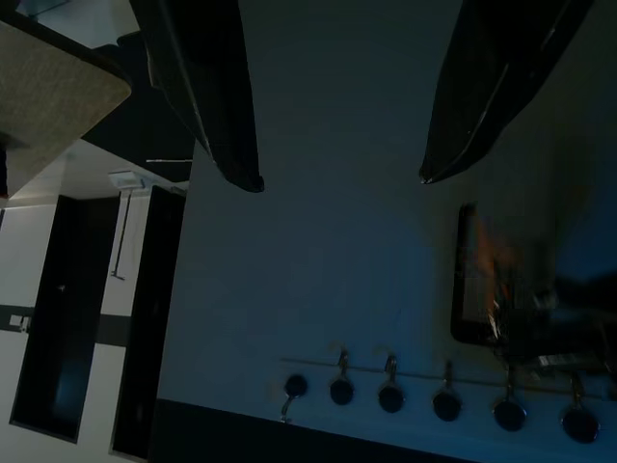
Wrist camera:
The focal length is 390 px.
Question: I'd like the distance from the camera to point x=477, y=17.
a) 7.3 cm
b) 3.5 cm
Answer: a

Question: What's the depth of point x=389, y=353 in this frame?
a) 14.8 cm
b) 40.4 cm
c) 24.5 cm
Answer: b

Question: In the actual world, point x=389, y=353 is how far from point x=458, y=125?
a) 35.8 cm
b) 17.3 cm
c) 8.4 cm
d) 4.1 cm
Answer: a

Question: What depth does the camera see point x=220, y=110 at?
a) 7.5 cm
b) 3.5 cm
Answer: a

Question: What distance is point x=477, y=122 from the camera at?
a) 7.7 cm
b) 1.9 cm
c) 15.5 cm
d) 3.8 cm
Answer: a

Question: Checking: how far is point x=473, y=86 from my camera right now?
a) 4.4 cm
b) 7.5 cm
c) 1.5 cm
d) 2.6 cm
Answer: b

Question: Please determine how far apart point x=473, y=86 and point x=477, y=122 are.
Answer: 0.7 cm

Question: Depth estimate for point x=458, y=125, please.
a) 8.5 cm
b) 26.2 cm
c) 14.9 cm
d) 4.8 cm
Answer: a

